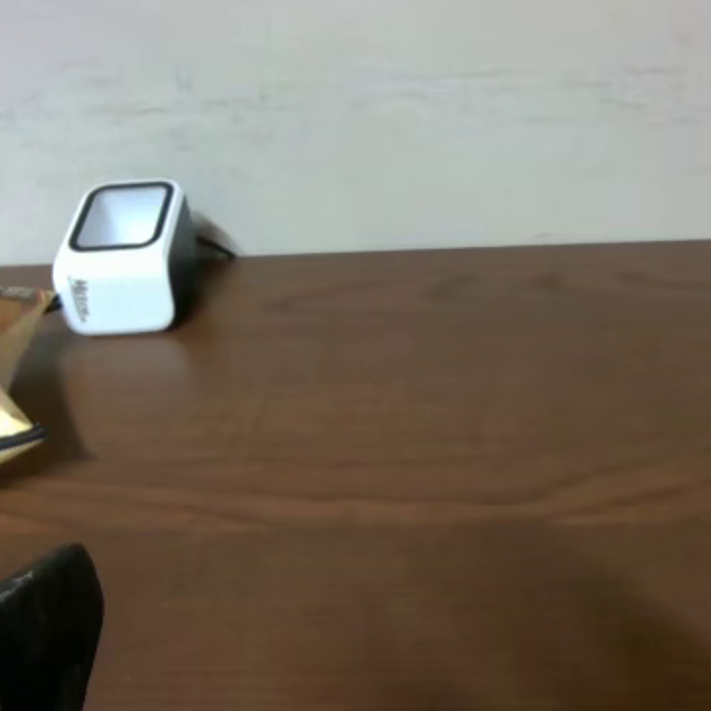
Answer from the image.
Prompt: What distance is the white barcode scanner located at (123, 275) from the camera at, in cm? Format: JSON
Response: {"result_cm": 47.0}

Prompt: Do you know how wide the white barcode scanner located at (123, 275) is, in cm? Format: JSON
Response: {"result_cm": 10.8}

